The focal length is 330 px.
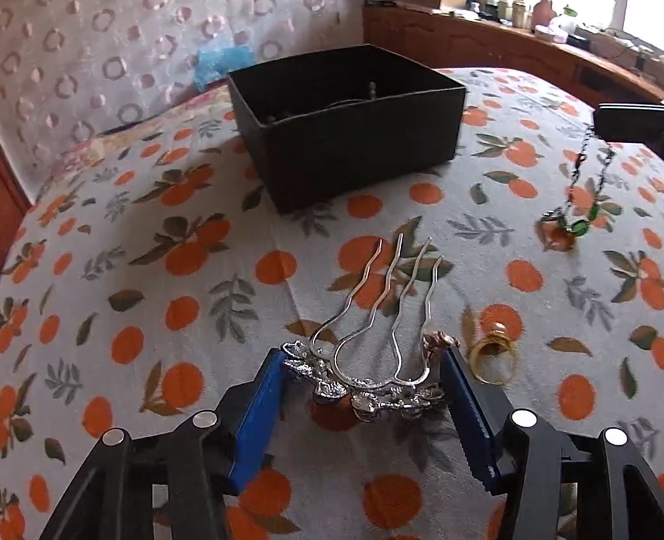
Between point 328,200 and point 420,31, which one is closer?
point 328,200

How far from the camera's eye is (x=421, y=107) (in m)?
0.166

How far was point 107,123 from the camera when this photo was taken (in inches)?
59.27

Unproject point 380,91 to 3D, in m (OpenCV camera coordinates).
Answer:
(0.038, -0.151, 0.249)

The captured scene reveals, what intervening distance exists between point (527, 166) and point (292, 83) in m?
0.195

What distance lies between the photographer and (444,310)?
0.454ft

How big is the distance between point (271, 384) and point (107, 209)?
0.212 meters

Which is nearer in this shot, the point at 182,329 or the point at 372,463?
the point at 372,463

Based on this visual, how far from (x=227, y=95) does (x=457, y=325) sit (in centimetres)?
131.3

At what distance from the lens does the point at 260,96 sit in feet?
0.770

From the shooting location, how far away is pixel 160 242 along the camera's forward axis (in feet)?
0.598

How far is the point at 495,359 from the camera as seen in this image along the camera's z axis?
0.398 feet

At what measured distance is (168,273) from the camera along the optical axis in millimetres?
166

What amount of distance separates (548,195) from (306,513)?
22.6 cm

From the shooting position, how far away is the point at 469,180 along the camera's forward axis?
19.5cm

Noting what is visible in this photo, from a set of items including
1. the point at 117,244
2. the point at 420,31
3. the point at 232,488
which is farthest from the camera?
the point at 420,31

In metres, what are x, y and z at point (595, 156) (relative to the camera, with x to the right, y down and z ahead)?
(0.239, -0.106, 0.218)

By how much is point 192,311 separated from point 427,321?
0.357 feet

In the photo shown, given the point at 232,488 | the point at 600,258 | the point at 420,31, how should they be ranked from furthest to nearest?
the point at 420,31 > the point at 600,258 > the point at 232,488

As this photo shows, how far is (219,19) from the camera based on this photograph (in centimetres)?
145.2

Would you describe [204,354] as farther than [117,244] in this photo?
No

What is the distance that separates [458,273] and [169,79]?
6.829 ft

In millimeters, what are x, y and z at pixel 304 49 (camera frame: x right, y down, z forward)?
(-209, -1399, 1769)
